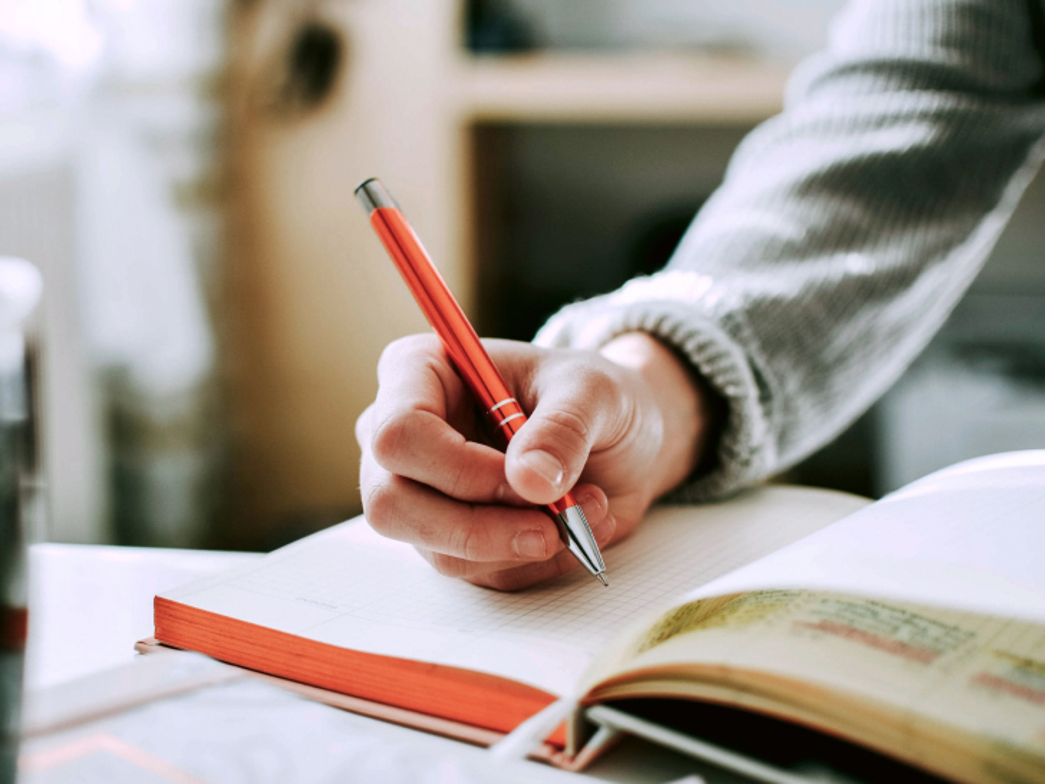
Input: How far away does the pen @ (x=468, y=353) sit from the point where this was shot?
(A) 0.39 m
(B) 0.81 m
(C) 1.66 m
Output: A
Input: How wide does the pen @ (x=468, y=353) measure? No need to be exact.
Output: 0.01 m
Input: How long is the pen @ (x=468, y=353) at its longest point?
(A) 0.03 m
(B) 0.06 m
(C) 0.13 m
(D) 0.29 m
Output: C
